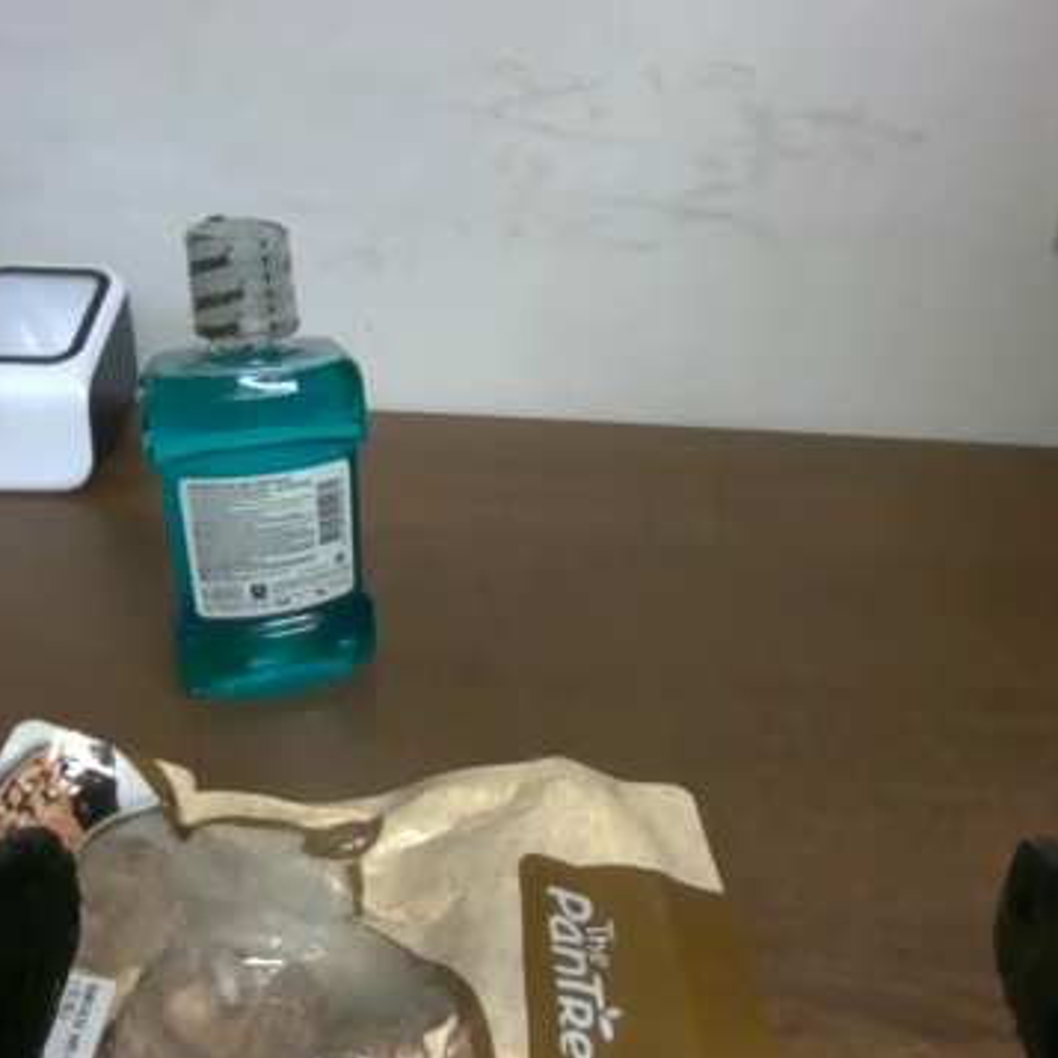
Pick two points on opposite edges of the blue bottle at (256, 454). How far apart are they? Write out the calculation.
Real size: about 7.0 cm
Opposite edges: (153, 460), (360, 450)
Size in pixels = sqrt((360 - 153)^2 + (460 - 450)^2) = 207 px
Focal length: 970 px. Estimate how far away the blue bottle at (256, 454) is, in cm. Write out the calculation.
Distance from the camera = focal length * real size / size in pixels = 970 * 7.0 / 207 = 32.8 cm
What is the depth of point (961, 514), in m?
0.55
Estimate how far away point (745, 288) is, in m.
0.60
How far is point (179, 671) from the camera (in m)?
0.39
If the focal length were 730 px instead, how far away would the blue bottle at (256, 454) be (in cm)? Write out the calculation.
Distance from the camera = focal length * real size / size in pixels = 730 * 7.0 / 207 = 24.7 cm
